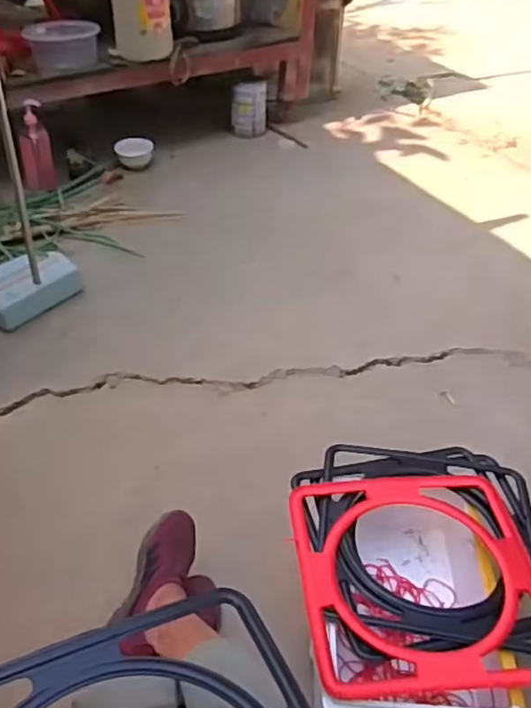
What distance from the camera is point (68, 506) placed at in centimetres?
120.8

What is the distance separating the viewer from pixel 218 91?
2758 mm

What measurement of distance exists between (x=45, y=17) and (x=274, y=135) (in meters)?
0.935

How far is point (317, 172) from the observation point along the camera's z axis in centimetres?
243.5

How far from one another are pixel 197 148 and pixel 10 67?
0.687 m

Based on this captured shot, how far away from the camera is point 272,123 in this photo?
2722 mm

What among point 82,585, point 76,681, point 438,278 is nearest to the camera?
point 76,681

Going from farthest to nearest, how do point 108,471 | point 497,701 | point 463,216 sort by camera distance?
point 463,216 > point 108,471 > point 497,701

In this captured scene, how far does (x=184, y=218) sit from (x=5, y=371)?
2.989 feet

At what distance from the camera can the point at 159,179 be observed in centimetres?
230.4

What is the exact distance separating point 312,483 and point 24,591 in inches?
21.18

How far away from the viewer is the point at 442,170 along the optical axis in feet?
8.085

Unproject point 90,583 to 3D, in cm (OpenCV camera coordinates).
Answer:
(-30.9, 40.7, 108.3)

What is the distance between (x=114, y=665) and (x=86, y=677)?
24 millimetres

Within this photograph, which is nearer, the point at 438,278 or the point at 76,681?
the point at 76,681

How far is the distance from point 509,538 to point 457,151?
1.937 meters

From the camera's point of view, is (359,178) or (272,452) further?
(359,178)

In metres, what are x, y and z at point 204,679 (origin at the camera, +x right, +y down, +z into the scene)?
(-0.052, 0.276, 0.515)

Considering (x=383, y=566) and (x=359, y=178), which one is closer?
(x=383, y=566)

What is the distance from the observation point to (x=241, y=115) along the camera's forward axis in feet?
8.411

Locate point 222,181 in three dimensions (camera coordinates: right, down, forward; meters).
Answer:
(-0.156, -0.598, 2.345)

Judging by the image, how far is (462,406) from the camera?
1474 mm

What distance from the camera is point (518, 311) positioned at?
1804 millimetres
